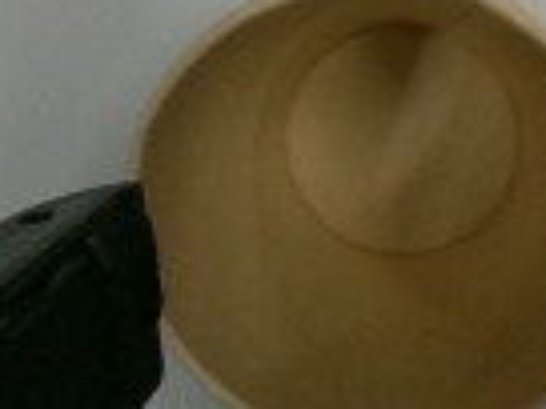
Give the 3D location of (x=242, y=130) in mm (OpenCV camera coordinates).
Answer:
(-5, -14, 171)

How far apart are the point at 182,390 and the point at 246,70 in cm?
10.5

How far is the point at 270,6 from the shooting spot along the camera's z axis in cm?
12.0

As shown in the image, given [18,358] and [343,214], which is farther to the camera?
[343,214]

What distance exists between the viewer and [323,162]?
203mm

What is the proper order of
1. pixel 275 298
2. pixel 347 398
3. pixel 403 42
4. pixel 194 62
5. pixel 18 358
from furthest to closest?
1. pixel 403 42
2. pixel 275 298
3. pixel 347 398
4. pixel 194 62
5. pixel 18 358

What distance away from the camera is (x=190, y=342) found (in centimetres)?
13.7

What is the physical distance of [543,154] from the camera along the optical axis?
17.4 cm

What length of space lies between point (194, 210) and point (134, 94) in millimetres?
68

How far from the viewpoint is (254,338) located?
152 mm

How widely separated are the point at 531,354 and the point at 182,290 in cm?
5.6

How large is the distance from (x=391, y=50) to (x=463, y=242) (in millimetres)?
46

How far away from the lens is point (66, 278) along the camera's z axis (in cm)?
8.1

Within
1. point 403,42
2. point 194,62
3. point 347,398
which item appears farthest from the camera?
point 403,42

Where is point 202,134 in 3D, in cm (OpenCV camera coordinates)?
(-1.1, -1.2, 15.0)

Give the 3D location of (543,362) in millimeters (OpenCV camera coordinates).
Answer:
(43, 25, 134)

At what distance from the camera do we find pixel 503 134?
19.2cm

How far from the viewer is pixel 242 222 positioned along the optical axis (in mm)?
172

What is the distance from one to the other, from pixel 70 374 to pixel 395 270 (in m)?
0.12

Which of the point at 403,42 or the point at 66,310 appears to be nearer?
the point at 66,310

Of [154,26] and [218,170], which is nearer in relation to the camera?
[218,170]

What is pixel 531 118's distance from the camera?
17.8cm
